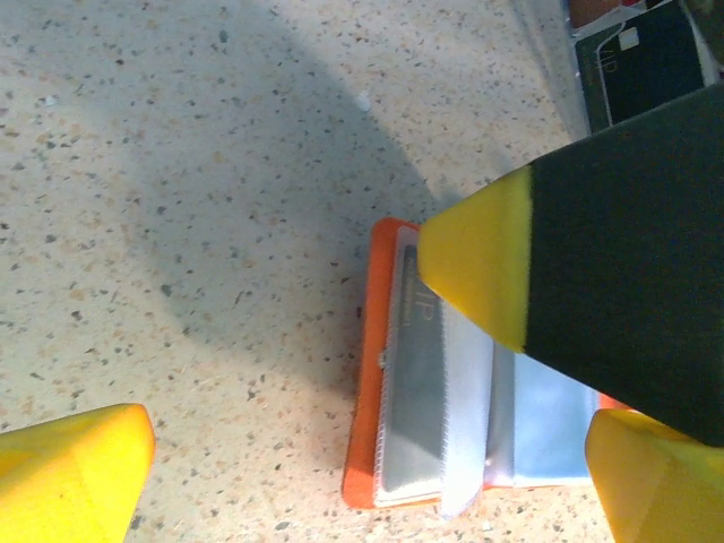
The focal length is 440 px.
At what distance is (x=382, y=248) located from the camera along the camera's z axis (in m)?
0.158

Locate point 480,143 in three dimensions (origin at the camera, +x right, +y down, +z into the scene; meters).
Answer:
(0.060, -0.065, 0.222)

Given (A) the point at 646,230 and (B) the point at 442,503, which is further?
(B) the point at 442,503

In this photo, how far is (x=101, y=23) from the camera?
160 millimetres

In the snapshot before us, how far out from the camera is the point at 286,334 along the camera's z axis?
0.167 meters

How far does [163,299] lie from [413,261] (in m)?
0.089

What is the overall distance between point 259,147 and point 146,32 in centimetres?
5.9

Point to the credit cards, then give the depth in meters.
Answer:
(651,68), 0.237 meters

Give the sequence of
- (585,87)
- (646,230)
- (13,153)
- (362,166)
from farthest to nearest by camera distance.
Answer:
(585,87) → (362,166) → (13,153) → (646,230)

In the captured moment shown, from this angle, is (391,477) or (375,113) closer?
(391,477)

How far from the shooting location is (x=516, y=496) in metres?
0.195

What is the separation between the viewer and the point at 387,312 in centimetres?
15.6

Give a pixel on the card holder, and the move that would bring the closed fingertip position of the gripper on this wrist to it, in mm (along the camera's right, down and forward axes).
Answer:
[390,375], offset (9, 2, 59)

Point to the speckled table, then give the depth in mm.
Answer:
[171,170], 161 mm

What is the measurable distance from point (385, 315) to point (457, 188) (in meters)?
0.087

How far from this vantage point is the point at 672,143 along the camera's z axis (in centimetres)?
6.8

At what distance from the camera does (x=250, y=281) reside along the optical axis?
0.542 ft

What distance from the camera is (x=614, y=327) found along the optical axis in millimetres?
75

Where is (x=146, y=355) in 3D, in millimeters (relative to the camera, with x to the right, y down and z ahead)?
(-72, 29, 147)
